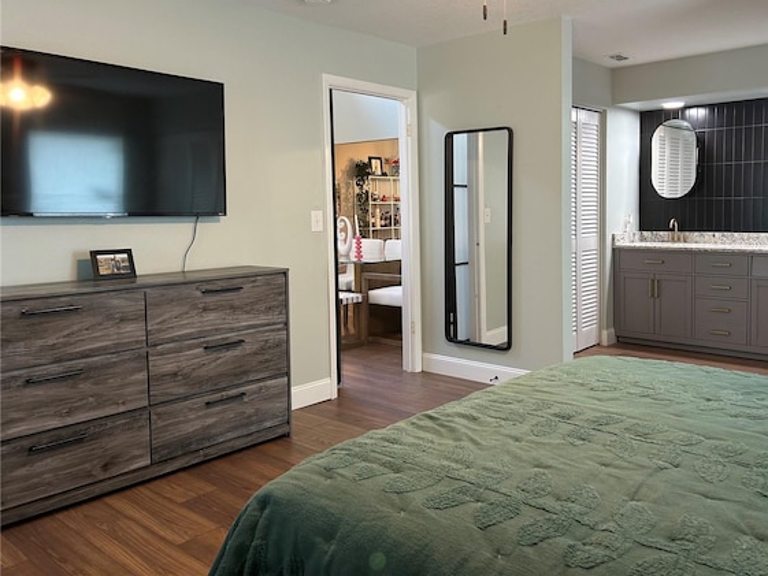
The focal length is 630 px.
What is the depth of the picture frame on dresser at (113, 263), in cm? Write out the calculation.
Endpoints: (91, 265), (134, 262)
Real span ≈ 20.8 cm
Span in pixels = √((134 - 91)² + (265 - 262)²) = 43 px
Distance from the camera = focal length × real span / span in pixels = 630 × 20.8 / 43 = 304.7 cm
